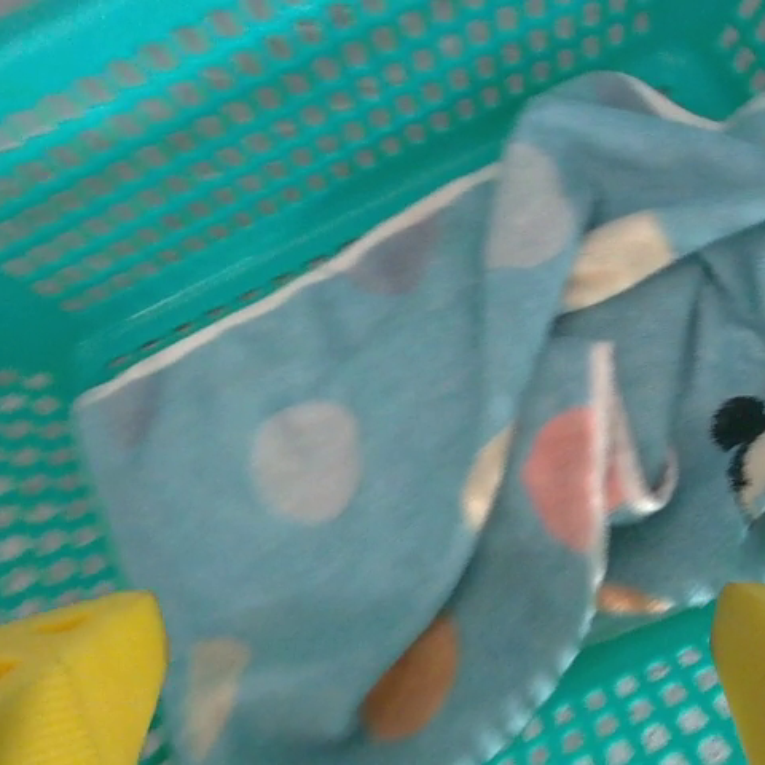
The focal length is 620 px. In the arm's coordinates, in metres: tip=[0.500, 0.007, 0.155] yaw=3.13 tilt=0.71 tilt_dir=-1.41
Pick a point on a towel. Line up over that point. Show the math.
Towel: pixel (584, 394)
Where the gripper would land: (489, 581)
Gap right in the picture ≈ 0.033 m
Gap up in the picture ≈ 0.056 m
Picture right, in the arm's axes = (cos(yaw), sin(yaw)) = (cos(3.13), sin(3.13)) = (-1.000, 0.012)
Picture up, in the arm's axes = (-sin(yaw), cos(yaw)) = (-0.012, -1.000)
Move = gap right × picture right + gap up × picture up = 0.033 × (-1.000, 0.012) + 0.056 × (-0.012, -1.000) = (-0.034, -0.056) m
Target = tip + move = (0.500, 0.007) + (-0.034, -0.056) = (0.466, -0.049) m
Length of the move = √((-0.034)² + (-0.056)²) = 0.066 m
Lined up before the move (within 0.02 m)? 0.066 ≥ 0.02, so no
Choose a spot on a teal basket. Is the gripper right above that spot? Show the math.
Teal basket: pixel (137, 163)
Where the gripper would land: (489, 581)
Gap right in the picture ≈ -0.105 m
Gap up in the picture ≈ 0.133 m
Picture right, in the arm's axes = (cos(yaw), sin(yaw)) = (cos(3.13), sin(3.13)) = (-1.000, 0.012)
Picture up, in the arm's axes = (-sin(yaw), cos(yaw)) = (-0.012, -1.000)
Move = gap right × picture right + gap up × picture up = -0.105 × (-1.000, 0.012) + 0.133 × (-0.012, -1.000) = (0.103, -0.134) m
Target = tip + move = (0.500, 0.007) + (0.103, -0.134) = (0.603, -0.127) m
Length of the move = √(0.103² + (-0.134)²) = 0.169 m
Lined up (within 0.02 m)? 0.169 ≥ 0.02, so no
